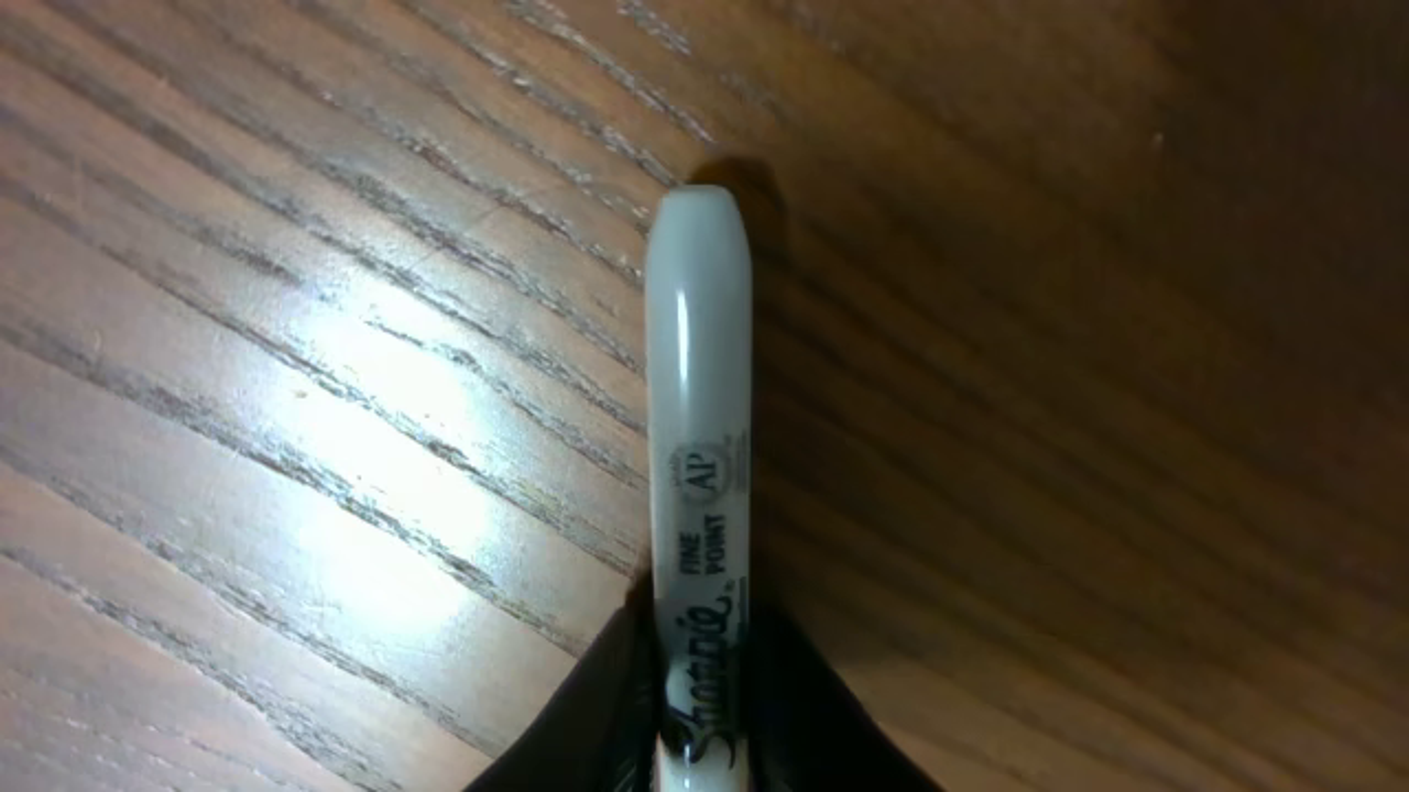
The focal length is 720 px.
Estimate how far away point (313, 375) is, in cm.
8.6
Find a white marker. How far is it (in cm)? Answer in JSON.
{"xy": [696, 254], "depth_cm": 7.3}
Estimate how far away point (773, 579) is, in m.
0.094
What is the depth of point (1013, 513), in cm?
8.9
